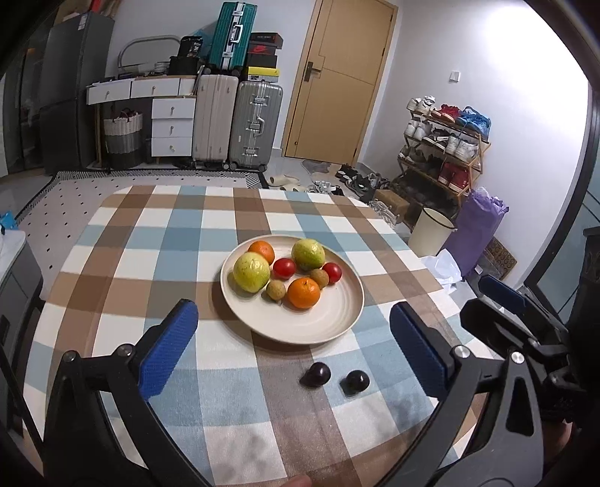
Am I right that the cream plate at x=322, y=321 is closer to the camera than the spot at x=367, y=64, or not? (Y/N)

Y

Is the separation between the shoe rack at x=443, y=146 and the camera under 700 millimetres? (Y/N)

N

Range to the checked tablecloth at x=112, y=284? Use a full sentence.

Looking through the camera, the checked tablecloth at x=112, y=284 is about 239 millimetres away.

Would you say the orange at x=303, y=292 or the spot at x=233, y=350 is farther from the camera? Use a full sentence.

Given the orange at x=303, y=292 and the spot at x=233, y=350, the farther one from the lens is the orange at x=303, y=292.

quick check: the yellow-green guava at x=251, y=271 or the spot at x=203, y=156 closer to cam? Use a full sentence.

Between the yellow-green guava at x=251, y=271 and the spot at x=203, y=156, the lens is nearest to the yellow-green guava at x=251, y=271.

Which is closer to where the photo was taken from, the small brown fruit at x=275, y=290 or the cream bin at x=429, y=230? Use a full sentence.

In this photo, of the small brown fruit at x=275, y=290 and the cream bin at x=429, y=230, the one closer to the camera is the small brown fruit.

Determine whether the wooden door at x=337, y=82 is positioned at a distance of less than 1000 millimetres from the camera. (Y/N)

N

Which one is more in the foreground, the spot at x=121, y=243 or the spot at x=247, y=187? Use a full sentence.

Comparing how far the spot at x=121, y=243 and the spot at x=247, y=187 are from the camera, the nearer is the spot at x=121, y=243.

